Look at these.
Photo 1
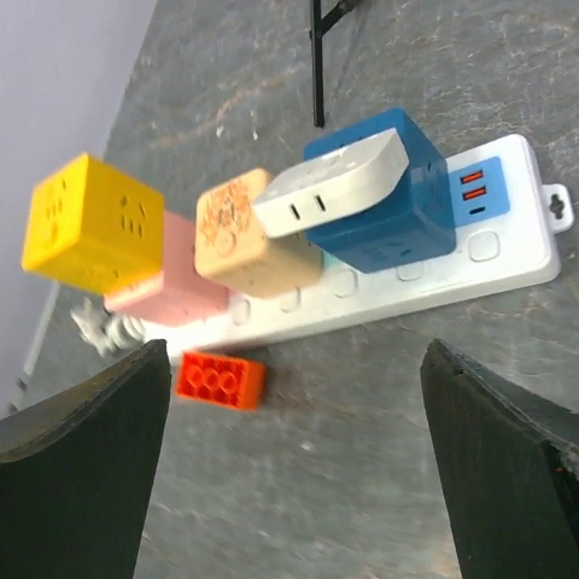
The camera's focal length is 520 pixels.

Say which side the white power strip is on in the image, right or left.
right
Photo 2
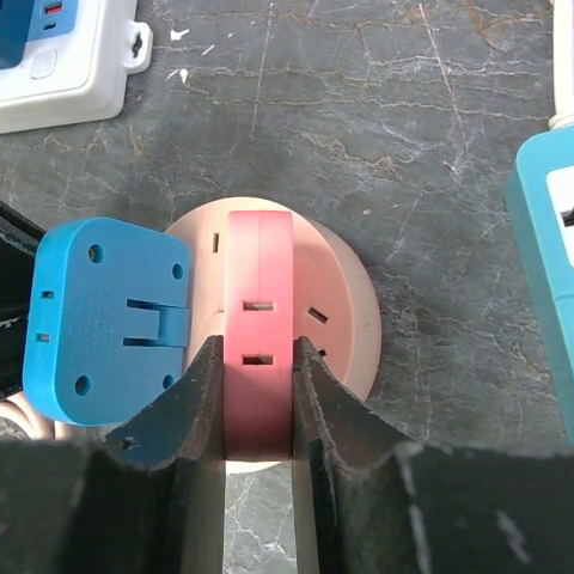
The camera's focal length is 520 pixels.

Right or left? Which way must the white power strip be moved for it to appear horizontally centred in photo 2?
right
